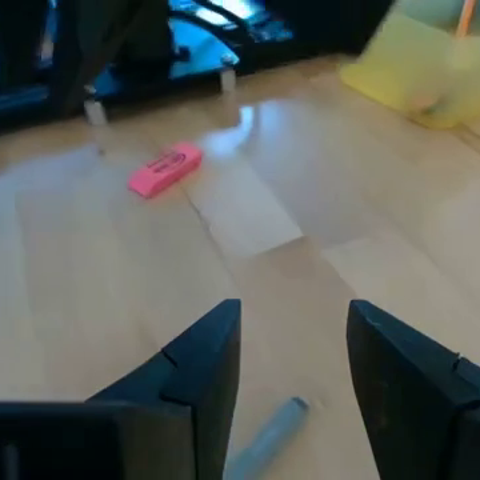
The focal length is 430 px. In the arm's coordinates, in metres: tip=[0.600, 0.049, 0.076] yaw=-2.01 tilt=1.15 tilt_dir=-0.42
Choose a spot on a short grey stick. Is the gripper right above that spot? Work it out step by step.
Short grey stick: pixel (268, 434)
Where the gripper would land: (296, 438)
Error right in the image ≈ -0.010 m
Error up in the image ≈ 0.001 m
Image right, in the arm's axes = (cos(yaw), sin(yaw)) = (cos(-2.01), sin(-2.01)) = (-0.425, -0.905)
Image up, in the arm's axes = (-sin(yaw), cos(yaw)) = (0.905, -0.425)
Move = error right × image right + error up × image up = -0.010 × (-0.425, -0.905) + 0.001 × (0.905, -0.425) = (0.005, 0.009) m
Target = tip + move = (0.600, 0.049) + (0.005, 0.009) = (0.605, 0.058) m
Distance to move = √(0.005² + 0.009²) = 0.010 m
Lined up (within 0.02 m)? 0.010 < 0.02, so yes
